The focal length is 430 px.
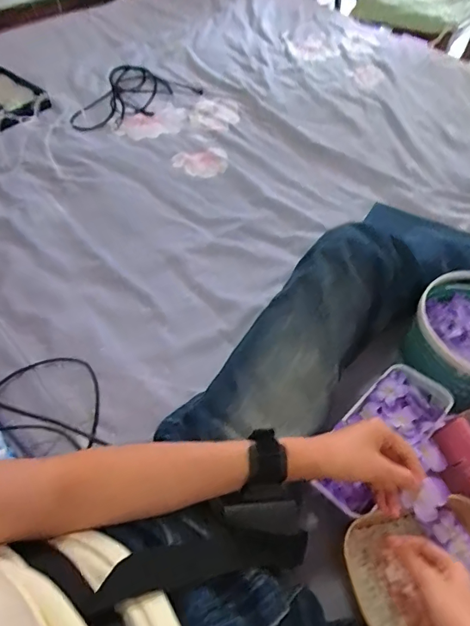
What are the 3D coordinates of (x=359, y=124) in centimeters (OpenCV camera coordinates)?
(29.4, -44.5, 101.9)

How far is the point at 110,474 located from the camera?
1.180 ft

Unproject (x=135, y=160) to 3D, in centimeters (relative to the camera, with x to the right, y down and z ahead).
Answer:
(-20.3, -31.3, 88.5)

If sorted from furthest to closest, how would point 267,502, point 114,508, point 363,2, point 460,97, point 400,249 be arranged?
point 363,2 > point 460,97 > point 400,249 > point 267,502 > point 114,508

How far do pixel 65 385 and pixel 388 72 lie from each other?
1.169 m

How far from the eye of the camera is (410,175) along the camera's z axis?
0.934 metres

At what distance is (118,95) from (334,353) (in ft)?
2.751

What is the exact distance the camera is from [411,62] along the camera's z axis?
122.7 centimetres

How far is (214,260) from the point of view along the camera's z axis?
77.4 centimetres

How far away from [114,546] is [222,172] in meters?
0.743

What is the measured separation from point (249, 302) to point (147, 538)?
473 millimetres

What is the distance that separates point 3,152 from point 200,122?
0.439 m

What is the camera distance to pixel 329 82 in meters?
1.140

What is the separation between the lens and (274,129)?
1.043m

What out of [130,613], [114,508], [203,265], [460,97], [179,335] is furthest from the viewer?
[460,97]

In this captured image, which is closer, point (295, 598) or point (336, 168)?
point (295, 598)

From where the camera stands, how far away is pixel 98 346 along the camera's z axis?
66.2cm

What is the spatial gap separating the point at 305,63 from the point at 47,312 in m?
1.004

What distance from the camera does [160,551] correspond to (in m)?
0.335

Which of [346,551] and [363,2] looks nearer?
[346,551]

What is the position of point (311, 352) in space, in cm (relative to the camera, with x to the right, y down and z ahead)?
(9.0, 4.6, 50.7)

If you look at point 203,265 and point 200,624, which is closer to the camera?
point 200,624

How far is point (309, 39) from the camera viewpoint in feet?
4.150
